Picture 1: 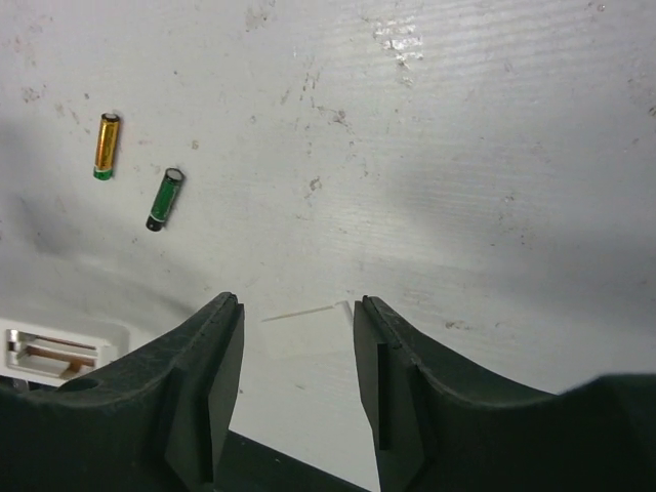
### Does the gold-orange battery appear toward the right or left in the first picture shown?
left

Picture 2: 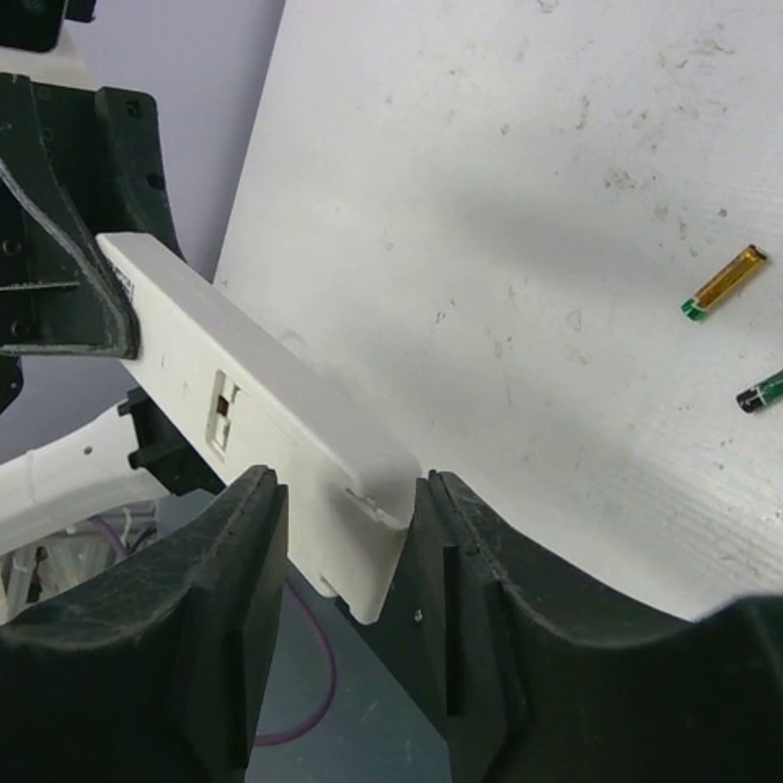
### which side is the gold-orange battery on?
right

